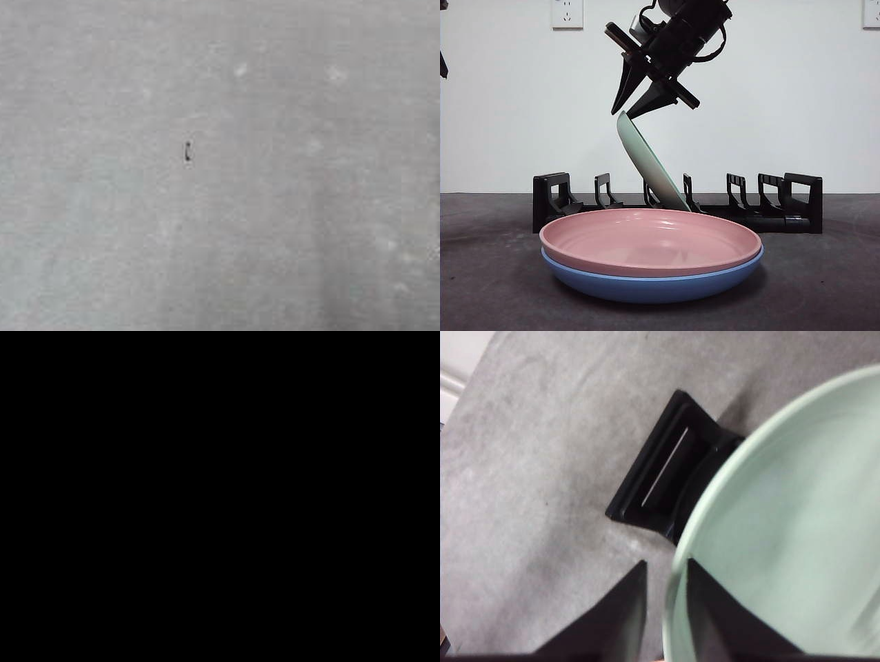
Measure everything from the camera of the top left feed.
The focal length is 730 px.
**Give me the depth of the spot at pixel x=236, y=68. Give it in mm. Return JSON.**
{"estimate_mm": 498}

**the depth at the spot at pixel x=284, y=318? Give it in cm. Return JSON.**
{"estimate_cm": 36.2}

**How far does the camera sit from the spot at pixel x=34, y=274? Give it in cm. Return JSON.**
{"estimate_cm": 38.0}

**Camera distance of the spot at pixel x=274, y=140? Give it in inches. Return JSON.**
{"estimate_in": 17.8}

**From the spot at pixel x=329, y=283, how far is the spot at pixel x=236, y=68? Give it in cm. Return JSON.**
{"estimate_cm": 18.1}

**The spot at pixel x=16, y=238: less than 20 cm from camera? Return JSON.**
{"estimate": false}

